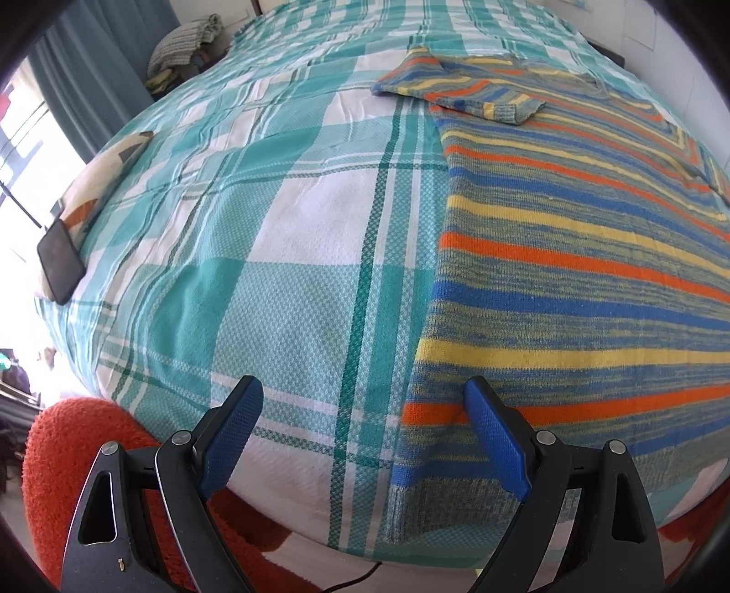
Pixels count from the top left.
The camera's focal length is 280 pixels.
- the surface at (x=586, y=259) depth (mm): 114
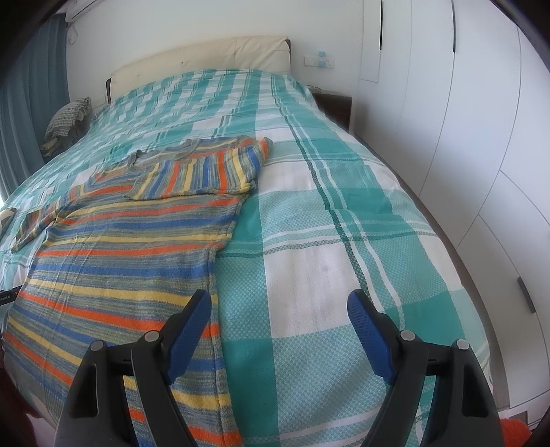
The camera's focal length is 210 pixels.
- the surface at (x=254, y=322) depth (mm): 145
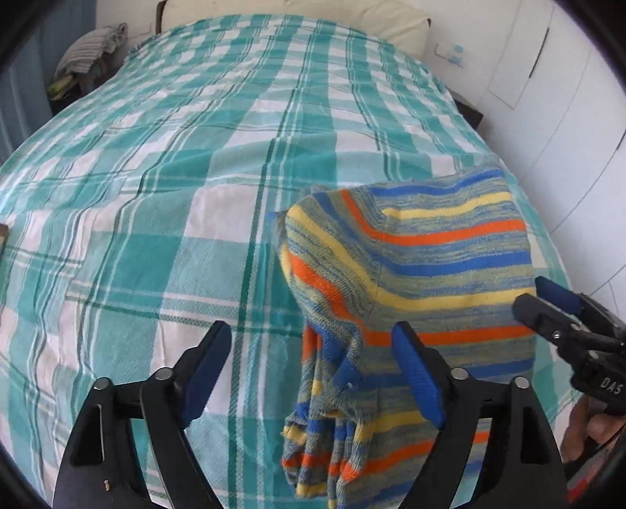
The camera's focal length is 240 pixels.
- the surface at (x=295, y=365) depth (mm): 183
